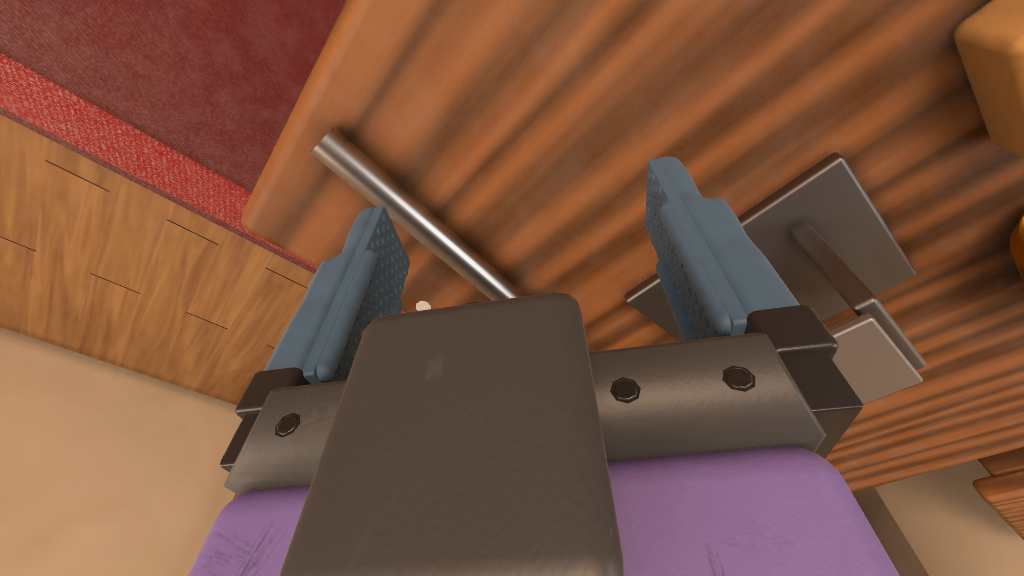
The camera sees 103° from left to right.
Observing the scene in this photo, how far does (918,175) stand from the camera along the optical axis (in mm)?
258

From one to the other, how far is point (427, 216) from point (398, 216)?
0.018m

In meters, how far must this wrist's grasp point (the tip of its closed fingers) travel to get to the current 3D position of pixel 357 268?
0.061

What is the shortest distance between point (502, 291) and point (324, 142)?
0.148m

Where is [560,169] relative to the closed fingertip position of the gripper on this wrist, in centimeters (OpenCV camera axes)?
(2.8, -4.6, 9.9)

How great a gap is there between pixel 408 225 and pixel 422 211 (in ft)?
0.041

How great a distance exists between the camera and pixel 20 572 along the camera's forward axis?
116.3 cm

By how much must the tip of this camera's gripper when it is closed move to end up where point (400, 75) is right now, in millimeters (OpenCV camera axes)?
(-61, -85, 62)

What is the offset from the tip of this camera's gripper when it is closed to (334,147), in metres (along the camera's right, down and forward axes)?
(-0.100, -0.050, 0.071)

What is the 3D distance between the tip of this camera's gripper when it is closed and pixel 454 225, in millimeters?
135

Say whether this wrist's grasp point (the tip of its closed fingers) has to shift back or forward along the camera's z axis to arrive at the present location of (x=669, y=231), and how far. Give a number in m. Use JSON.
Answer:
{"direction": "back", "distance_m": 0.042}

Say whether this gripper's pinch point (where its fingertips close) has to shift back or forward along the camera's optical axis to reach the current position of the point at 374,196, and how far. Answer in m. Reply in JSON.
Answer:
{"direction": "forward", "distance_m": 0.090}

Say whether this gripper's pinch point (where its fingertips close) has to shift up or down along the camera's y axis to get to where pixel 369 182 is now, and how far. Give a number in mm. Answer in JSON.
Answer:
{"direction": "up", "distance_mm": 34}

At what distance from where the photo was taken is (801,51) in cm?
21.0

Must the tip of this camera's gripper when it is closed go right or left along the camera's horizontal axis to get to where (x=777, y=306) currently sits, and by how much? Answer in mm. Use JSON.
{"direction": "right", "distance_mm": 53}

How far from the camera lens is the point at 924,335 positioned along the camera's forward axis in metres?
0.364

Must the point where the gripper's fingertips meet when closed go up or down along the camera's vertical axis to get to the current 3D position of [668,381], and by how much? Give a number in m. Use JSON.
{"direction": "down", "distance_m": 0.043}

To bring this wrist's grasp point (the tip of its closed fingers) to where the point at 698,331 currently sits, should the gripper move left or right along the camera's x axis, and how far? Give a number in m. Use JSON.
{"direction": "right", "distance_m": 0.047}

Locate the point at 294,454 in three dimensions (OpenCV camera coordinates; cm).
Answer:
(-3.7, 2.9, 7.1)

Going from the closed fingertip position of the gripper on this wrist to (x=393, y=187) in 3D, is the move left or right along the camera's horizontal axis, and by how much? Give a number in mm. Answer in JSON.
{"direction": "left", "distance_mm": 74}
